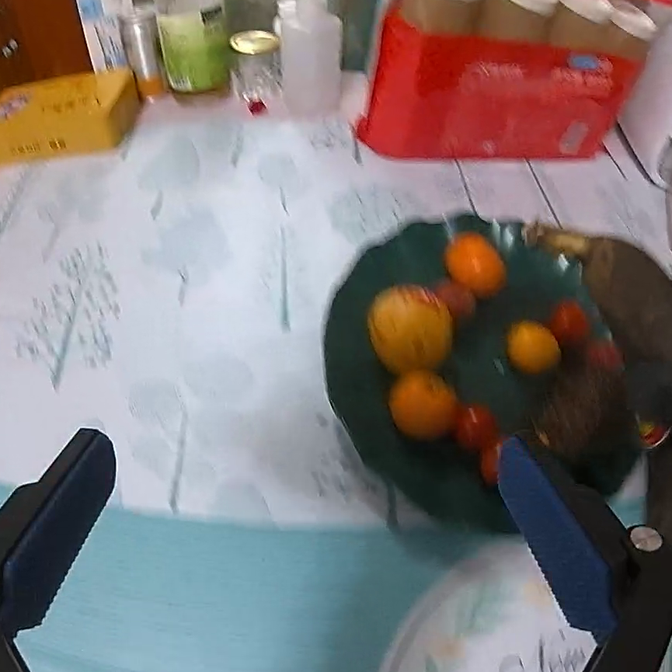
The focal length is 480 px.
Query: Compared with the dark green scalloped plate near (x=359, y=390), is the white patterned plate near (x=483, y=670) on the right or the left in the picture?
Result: right
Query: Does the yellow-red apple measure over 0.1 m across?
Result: No.
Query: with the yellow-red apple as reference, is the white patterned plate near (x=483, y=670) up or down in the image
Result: down
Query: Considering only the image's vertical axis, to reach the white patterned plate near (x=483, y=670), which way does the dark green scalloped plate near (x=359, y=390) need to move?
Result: down
